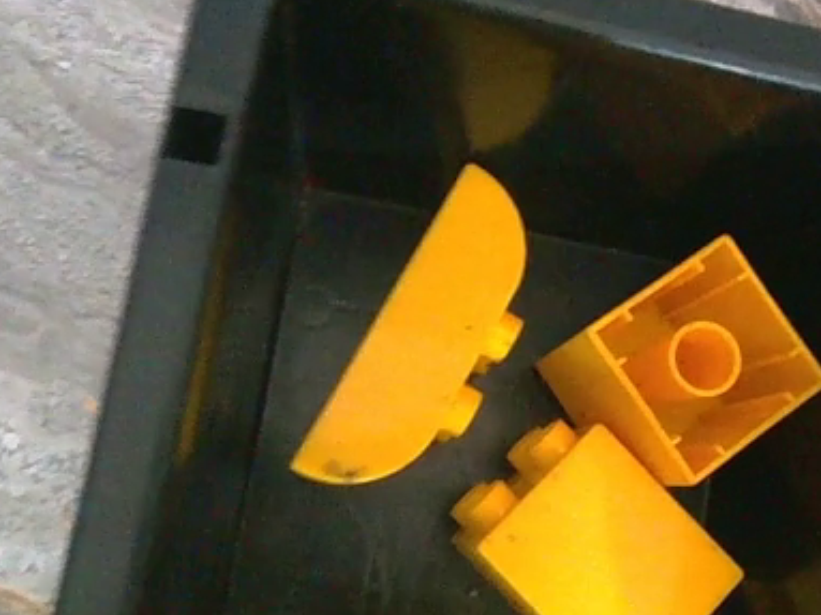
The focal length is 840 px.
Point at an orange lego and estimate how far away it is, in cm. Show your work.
Pixel: (693, 363)
Endpoints: (609, 427), (778, 309)
Span in the image = √((778 − 609)² + (427 − 309)²) = 206 px
Physical span ≈ 3.6 cm
Distance from the camera = focal length × physical span ÷ span in the image = 840 × 3.6 ÷ 206 = 14.7 cm
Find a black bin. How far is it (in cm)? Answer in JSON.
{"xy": [365, 56], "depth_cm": 12.4}
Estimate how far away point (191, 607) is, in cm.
13.2
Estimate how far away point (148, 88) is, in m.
0.18
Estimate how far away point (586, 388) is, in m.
0.16
